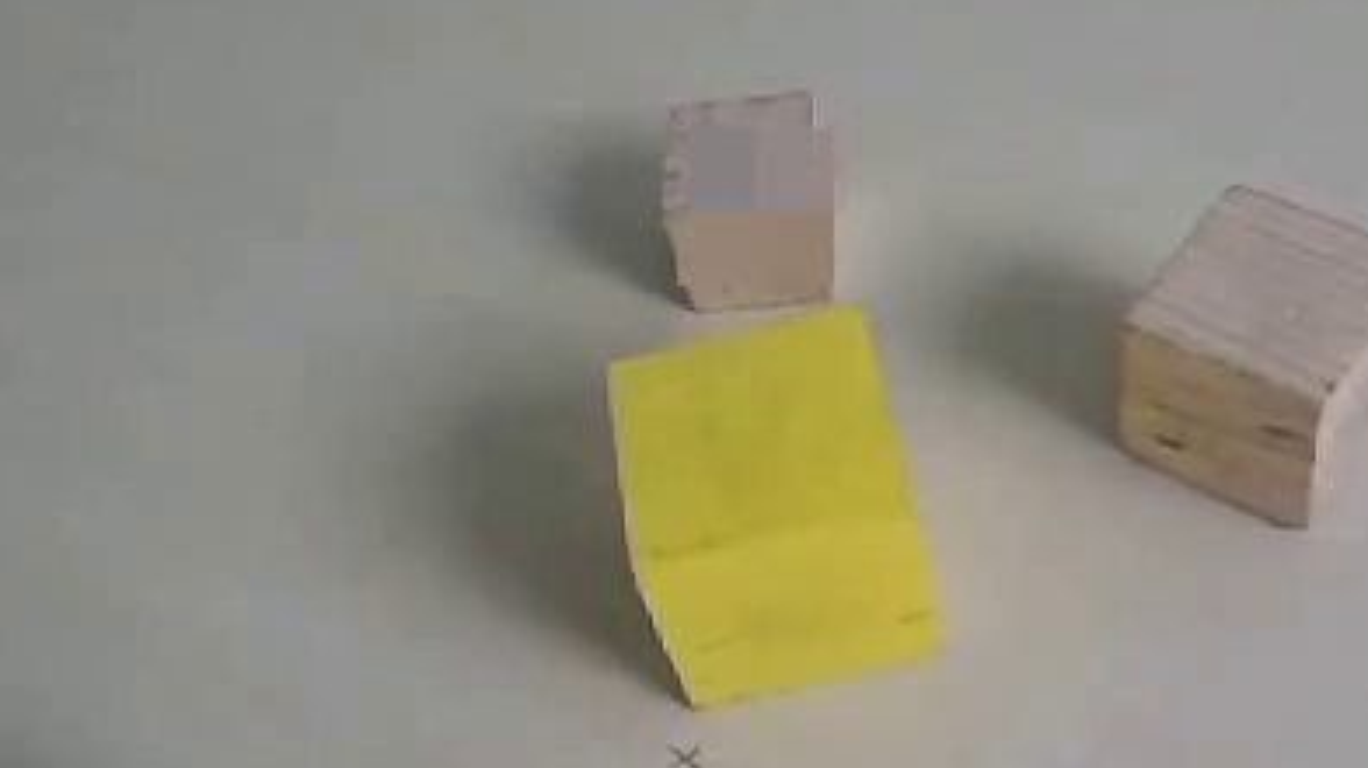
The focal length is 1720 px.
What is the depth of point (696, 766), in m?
0.40
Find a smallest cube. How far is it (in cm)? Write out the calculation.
Pixel: (748, 158)
Edge pixels: (744, 98), (754, 304)
Span in the image = √((754 - 744)² + (304 - 98)²) = 206 px
Real span ≈ 5.4 cm
Depth = focal length × real span / span in the image = 1720 × 5.4 / 206 = 45.1 cm
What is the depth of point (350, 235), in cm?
51.5
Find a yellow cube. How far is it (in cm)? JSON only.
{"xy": [779, 556], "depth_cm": 35.9}
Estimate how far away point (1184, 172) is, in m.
0.48
